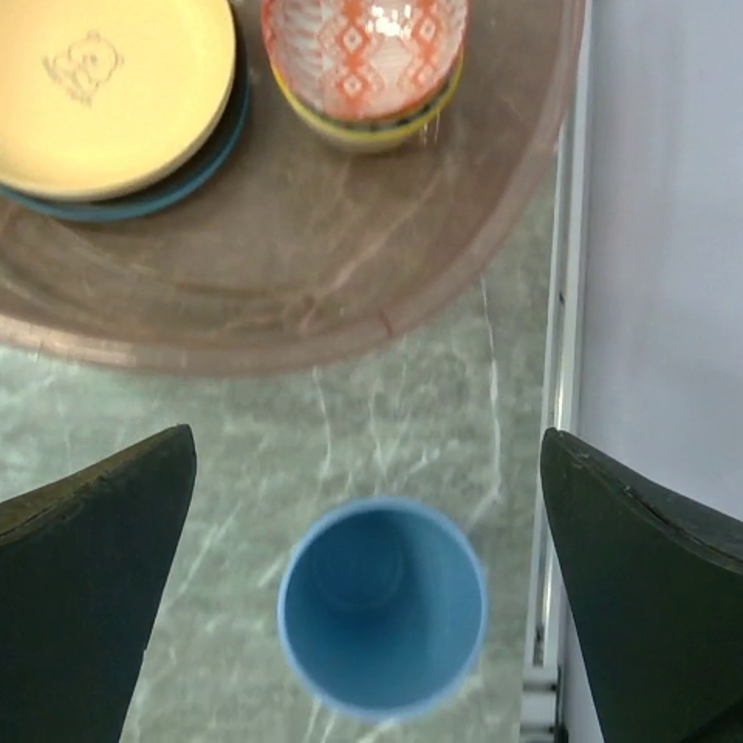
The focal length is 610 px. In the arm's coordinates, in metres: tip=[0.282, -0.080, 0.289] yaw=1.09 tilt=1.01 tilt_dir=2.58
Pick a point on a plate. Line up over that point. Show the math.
Plate: pixel (67, 99)
Where the gripper would land: (330, 446)
Offset right in the picture ≈ -0.175 m
Offset up in the picture ≈ 0.221 m
Picture right, in the arm's axes = (cos(yaw), sin(yaw)) = (cos(1.09), sin(1.09)) = (0.462, 0.887)
Picture up, in the arm's axes = (-sin(yaw), cos(yaw)) = (-0.887, 0.462)
Move = offset right × picture right + offset up × picture up = -0.175 × (0.462, 0.887) + 0.221 × (-0.887, 0.462) = (-0.277, -0.053) m
Target = tip + move = (0.282, -0.080) + (-0.277, -0.053) = (0.005, -0.133) m
Distance to move = √((-0.277)² + (-0.053)²) = 0.282 m
Lined up before moving (within 0.02 m)? 0.282 ≥ 0.02, so no
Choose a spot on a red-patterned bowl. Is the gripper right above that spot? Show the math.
Red-patterned bowl: pixel (362, 61)
Where the gripper would land: (330, 446)
Offset right in the picture ≈ 0.015 m
Offset up in the picture ≈ 0.244 m
Picture right, in the arm's axes = (cos(yaw), sin(yaw)) = (cos(1.09), sin(1.09)) = (0.462, 0.887)
Picture up, in the arm's axes = (-sin(yaw), cos(yaw)) = (-0.887, 0.462)
Move = offset right × picture right + offset up × picture up = 0.015 × (0.462, 0.887) + 0.244 × (-0.887, 0.462) = (-0.209, 0.126) m
Target = tip + move = (0.282, -0.080) + (-0.209, 0.126) = (0.073, 0.046) m
Distance to move = √((-0.209)² + 0.126²) = 0.244 m
Lined up (within 0.02 m)? 0.244 ≥ 0.02, so no
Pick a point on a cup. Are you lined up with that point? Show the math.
Cup: pixel (383, 595)
Where the gripper would land: (330, 446)
Offset right in the picture ≈ 0.032 m
Offset up in the picture ≈ -0.091 m
Picture right, in the arm's axes = (cos(yaw), sin(yaw)) = (cos(1.09), sin(1.09)) = (0.462, 0.887)
Picture up, in the arm's axes = (-sin(yaw), cos(yaw)) = (-0.887, 0.462)
Move = offset right × picture right + offset up × picture up = 0.032 × (0.462, 0.887) + (-0.091) × (-0.887, 0.462) = (0.096, -0.014) m
Target = tip + move = (0.282, -0.080) + (0.096, -0.014) = (0.378, -0.094) m
Distance to move = √(0.096² + (-0.014)²) = 0.097 m
Lined up (within 0.02 m)? 0.097 ≥ 0.02, so no
